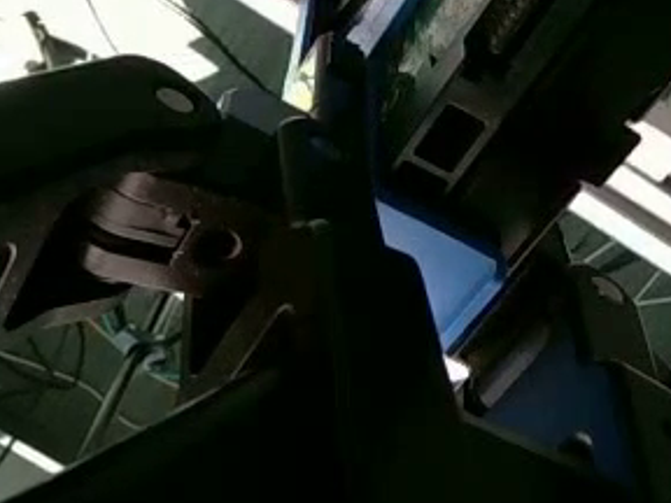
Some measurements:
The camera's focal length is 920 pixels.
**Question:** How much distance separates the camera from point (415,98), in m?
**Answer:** That's 0.131 meters.

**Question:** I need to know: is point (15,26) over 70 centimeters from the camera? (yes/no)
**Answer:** Yes.

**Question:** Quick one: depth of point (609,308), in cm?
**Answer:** 12.5 centimeters, roughly.

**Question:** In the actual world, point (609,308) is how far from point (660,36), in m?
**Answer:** About 0.037 meters apart.

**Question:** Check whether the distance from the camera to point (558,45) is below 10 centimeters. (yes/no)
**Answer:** No.

